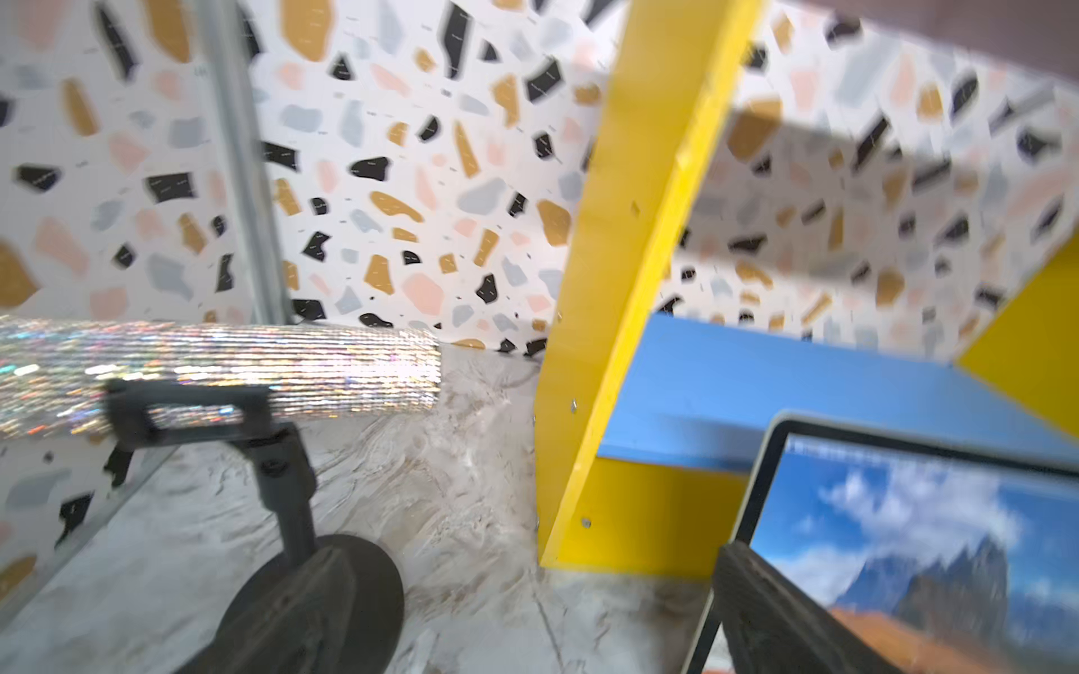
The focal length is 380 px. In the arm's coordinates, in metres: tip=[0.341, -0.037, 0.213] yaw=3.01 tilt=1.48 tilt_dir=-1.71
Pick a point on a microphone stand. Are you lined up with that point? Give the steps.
Microphone stand: at (286, 484)
Where the gripper would land if lowered straight down: below the image
Gap right in the image: about -0.108 m
Gap up in the image: about 0.064 m
Image right, in the arm's axes = (cos(yaw), sin(yaw)) = (cos(3.01), sin(3.01)) = (-0.991, 0.131)
Image up, in the arm's axes = (-sin(yaw), cos(yaw)) = (-0.131, -0.991)
Move = gap right * image right + gap up * image up = -0.108 * (-0.991, 0.131) + 0.064 * (-0.131, -0.991) = (0.099, -0.078) m
Goal = tip + move = (0.341, -0.037) + (0.099, -0.078) = (0.440, -0.115) m
Distance to move = sqrt(0.099^2 + (-0.078)^2) = 0.126 m
Lined up (within 0.02 m)? 0.126 >= 0.02, so no
